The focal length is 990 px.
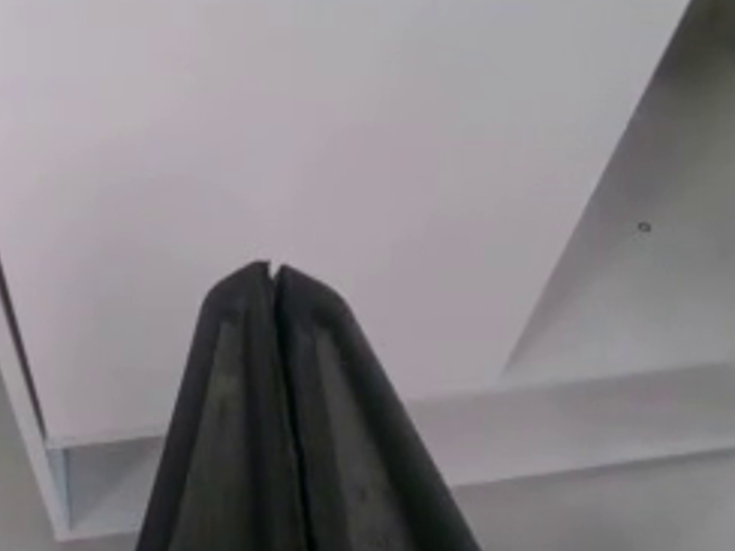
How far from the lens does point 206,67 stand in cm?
32.2

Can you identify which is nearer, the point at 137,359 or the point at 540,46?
the point at 540,46

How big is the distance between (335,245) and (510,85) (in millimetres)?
93

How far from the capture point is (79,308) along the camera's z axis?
15.63 inches

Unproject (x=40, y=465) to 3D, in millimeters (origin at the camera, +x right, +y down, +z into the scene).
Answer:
(-170, 99, 493)

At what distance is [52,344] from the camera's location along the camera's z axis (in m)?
0.412

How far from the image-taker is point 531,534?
64.3 centimetres

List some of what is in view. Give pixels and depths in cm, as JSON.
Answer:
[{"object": "shut door", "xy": [287, 58], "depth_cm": 32.8}]

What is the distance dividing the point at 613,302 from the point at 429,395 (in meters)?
0.120

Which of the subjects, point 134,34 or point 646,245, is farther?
point 646,245

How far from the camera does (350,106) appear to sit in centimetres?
35.2

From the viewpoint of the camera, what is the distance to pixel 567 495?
665 mm

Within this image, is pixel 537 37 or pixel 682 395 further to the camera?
pixel 682 395

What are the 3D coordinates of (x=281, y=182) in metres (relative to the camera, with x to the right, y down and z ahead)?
(-0.033, -0.034, 0.371)

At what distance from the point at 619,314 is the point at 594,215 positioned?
0.065m

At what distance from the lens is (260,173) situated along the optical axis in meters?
0.365

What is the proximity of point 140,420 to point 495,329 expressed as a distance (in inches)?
6.98

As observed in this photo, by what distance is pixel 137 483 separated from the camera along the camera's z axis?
0.596 meters
